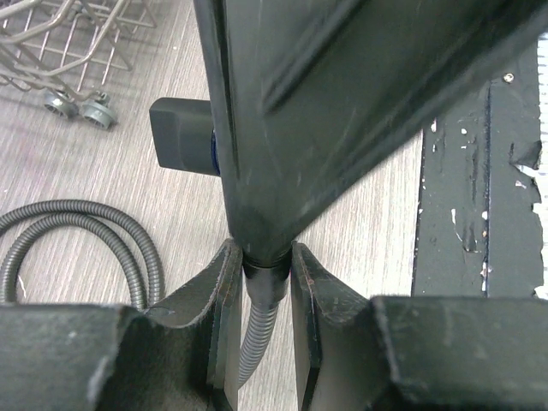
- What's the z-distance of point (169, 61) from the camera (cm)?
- 39.3cm
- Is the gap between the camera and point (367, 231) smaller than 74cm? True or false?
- true
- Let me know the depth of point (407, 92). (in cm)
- 6.1cm
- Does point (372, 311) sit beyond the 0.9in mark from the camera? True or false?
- true
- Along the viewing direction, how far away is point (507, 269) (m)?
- 0.287m
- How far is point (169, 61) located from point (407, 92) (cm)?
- 39.4cm
